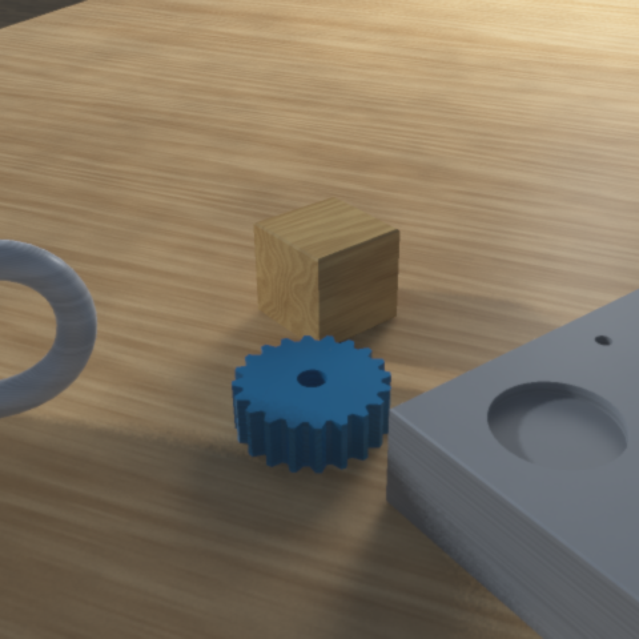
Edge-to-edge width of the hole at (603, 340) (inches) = 0.2
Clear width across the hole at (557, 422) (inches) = 1.3
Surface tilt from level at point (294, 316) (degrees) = 90
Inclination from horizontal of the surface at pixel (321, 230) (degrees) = 0
